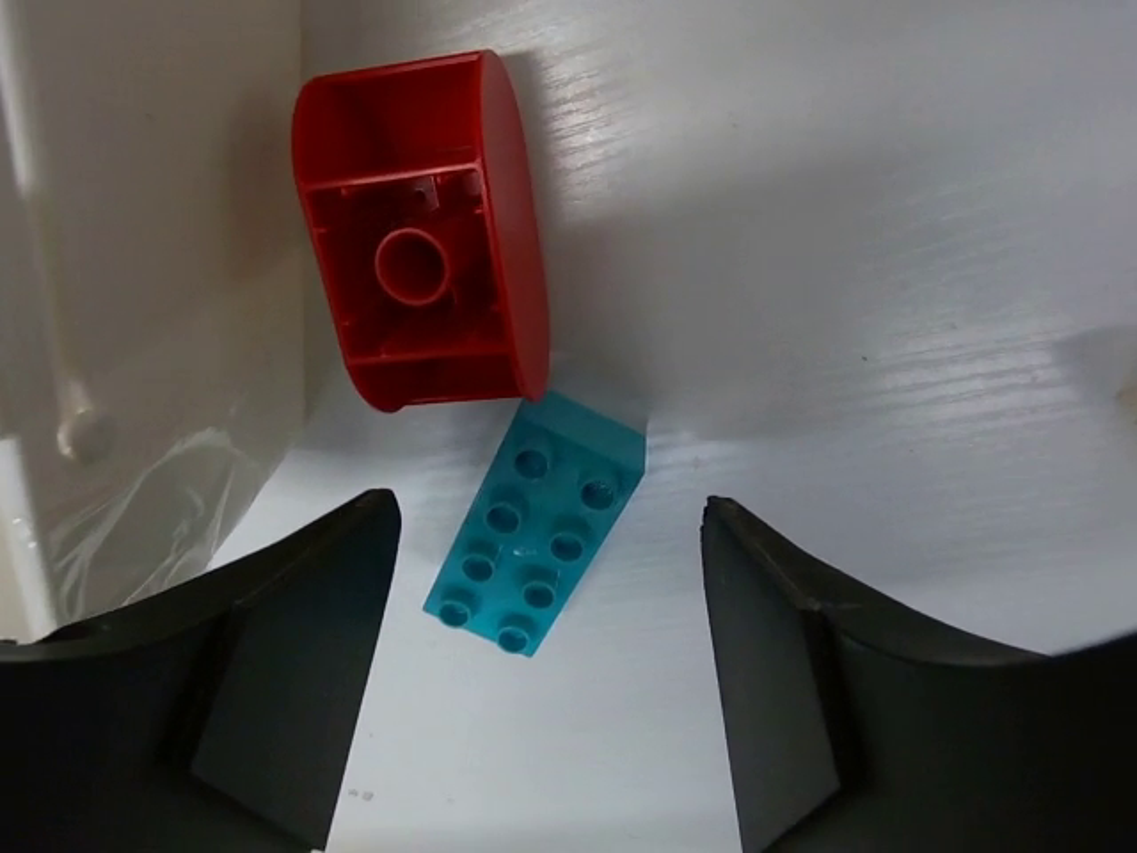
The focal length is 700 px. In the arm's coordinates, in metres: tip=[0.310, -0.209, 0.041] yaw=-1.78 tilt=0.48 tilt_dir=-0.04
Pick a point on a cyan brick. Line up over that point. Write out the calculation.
Cyan brick: at (537, 525)
Where the gripper would land: (545, 489)
Gap right in the picture ≈ -0.002 m
Gap up in the picture ≈ -0.010 m
Picture right, in the arm's axes = (cos(yaw), sin(yaw)) = (cos(-1.78), sin(-1.78)) = (-0.208, -0.978)
Picture up, in the arm's axes = (-sin(yaw), cos(yaw)) = (0.978, -0.208)
Move = gap right * picture right + gap up * picture up = -0.002 * (-0.208, -0.978) + (-0.010) * (0.978, -0.208) = (-0.009, 0.004) m
Goal = tip + move = (0.310, -0.209) + (-0.009, 0.004) = (0.301, -0.205) m
Distance to move = sqrt((-0.009)^2 + 0.004^2) = 0.010 m
Lined up to begin with (within 0.02 m)? 0.010 < 0.02, so yes
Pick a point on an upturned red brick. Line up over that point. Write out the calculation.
Upturned red brick: at (418, 231)
Where the gripper would land: (545, 489)
Gap right in the picture ≈ -0.017 m
Gap up in the picture ≈ 0.059 m
Picture right, in the arm's axes = (cos(yaw), sin(yaw)) = (cos(-1.78), sin(-1.78)) = (-0.208, -0.978)
Picture up, in the arm's axes = (-sin(yaw), cos(yaw)) = (0.978, -0.208)
Move = gap right * picture right + gap up * picture up = -0.017 * (-0.208, -0.978) + 0.059 * (0.978, -0.208) = (0.061, 0.004) m
Goal = tip + move = (0.310, -0.209) + (0.061, 0.004) = (0.371, -0.205) m
Distance to move = sqrt(0.061^2 + 0.004^2) = 0.061 m
Lined up to begin with (within 0.02 m)? 0.061 >= 0.02, so no
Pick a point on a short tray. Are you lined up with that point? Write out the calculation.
Short tray: at (143, 267)
Where the gripper would land: (545, 489)
Gap right in the picture ≈ -0.057 m
Gap up in the picture ≈ 0.055 m
Picture right, in the arm's axes = (cos(yaw), sin(yaw)) = (cos(-1.78), sin(-1.78)) = (-0.208, -0.978)
Picture up, in the arm's axes = (-sin(yaw), cos(yaw)) = (0.978, -0.208)
Move = gap right * picture right + gap up * picture up = -0.057 * (-0.208, -0.978) + 0.055 * (0.978, -0.208) = (0.066, 0.044) m
Goal = tip + move = (0.310, -0.209) + (0.066, 0.044) = (0.376, -0.165) m
Distance to move = sqrt(0.066^2 + 0.044^2) = 0.079 m
Lined up (within 0.02 m)? 0.079 >= 0.02, so no
